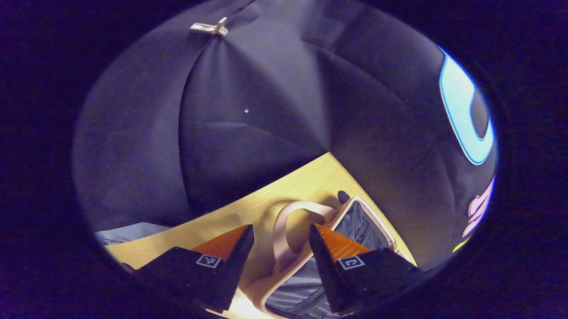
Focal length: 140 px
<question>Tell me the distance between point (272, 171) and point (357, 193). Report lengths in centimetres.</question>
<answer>27.6 centimetres</answer>
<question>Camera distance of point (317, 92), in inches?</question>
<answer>11.8 inches</answer>
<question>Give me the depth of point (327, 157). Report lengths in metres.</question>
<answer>0.409 metres</answer>
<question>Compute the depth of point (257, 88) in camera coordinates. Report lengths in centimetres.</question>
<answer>29.6 centimetres</answer>
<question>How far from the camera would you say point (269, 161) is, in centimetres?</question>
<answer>43.0 centimetres</answer>
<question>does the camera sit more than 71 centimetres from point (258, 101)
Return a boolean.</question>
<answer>false</answer>
